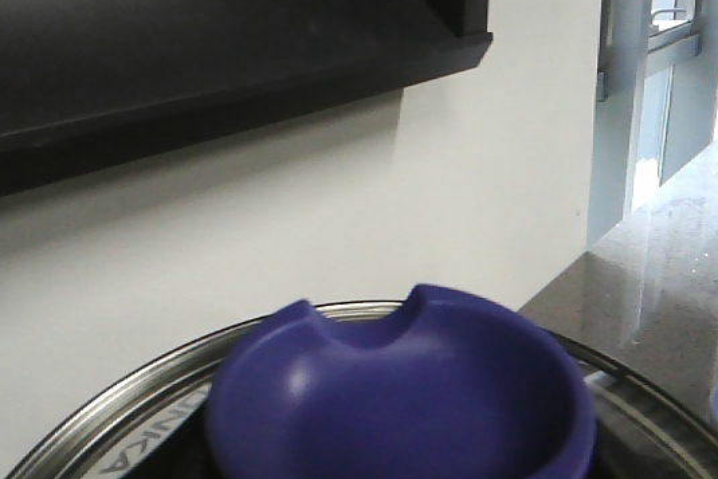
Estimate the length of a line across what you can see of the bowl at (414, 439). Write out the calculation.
Physical size ~ 5.9 cm
Edge pixels: (214, 456), (591, 405)
Apparent size = sqrt((591 - 214)**2 + (456 - 405)**2) = 380 px
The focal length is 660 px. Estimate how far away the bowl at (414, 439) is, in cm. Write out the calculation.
Depth = focal length * physical size / apparent size = 660 * 5.9 / 380 = 10.2 cm
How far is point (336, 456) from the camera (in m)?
0.107
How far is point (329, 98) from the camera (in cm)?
35.9
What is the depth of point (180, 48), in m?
0.293
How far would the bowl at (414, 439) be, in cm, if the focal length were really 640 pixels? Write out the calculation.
Depth = focal length * physical size / apparent size = 640 * 5.9 / 380 = 9.9 cm
